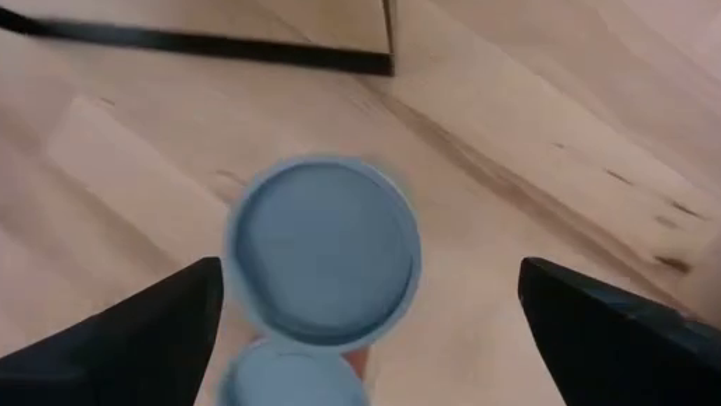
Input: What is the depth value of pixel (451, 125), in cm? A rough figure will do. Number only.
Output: 22
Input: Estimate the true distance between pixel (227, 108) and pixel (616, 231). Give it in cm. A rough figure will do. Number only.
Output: 20
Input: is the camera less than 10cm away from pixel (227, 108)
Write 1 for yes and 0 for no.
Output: 0
